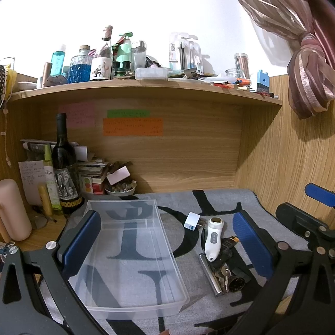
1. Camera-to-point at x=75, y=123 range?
That's 475 mm.
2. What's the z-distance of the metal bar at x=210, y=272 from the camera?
Estimated at 238 mm.
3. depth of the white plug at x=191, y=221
372 mm or so.
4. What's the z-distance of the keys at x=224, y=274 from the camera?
Roughly 233 mm.
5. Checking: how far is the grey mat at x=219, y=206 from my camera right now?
The grey mat at x=219, y=206 sits about 485 mm away.
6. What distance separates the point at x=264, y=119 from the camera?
Around 439 mm.
